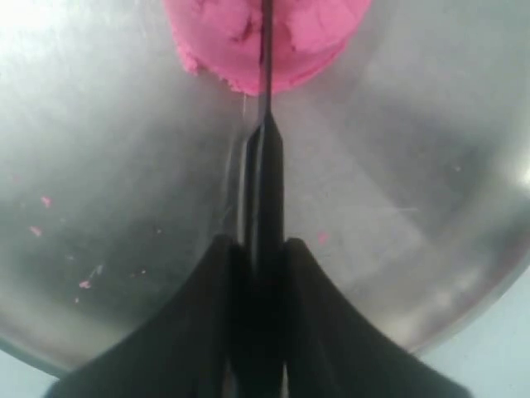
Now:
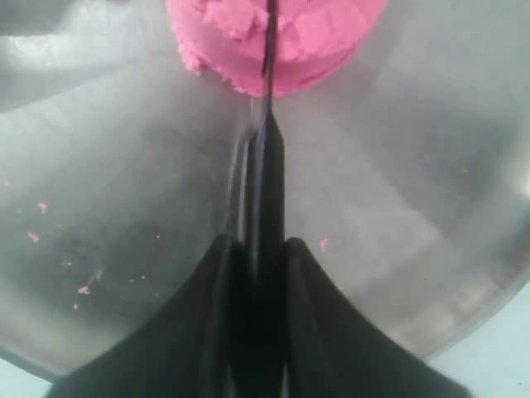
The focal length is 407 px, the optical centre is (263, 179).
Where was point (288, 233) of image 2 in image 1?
[287, 233]
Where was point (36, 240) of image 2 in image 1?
[38, 234]
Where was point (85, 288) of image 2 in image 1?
[86, 283]
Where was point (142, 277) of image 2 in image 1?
[143, 271]
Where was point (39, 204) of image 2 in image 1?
[42, 198]
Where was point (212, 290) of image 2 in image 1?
on the gripper
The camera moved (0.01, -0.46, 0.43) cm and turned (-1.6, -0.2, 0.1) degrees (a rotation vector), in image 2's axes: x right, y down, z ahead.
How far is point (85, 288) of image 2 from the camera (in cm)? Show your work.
Match in image 1: (86, 283)
Lens distortion: small
Without the rotation = (86, 283) rotated by (1.6, 0.2, -0.1) degrees = (89, 271)
Parallax in y = 271 - 288 = -17 px
Pixels from centre = 271 - 179 = 92 px
Depth = (focal length * move down - pixels from centre * move ahead) / parallax = (407 * (-0.46) - 92 * 0.43) / (-17) = (-187.22 - 39.56) / (-17) = -226.78 / (-17) = 13.3 cm
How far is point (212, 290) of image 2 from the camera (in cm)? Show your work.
Match in image 1: it moves with the camera, so can't triangulate
Depth by eye ≈ 8.5 cm
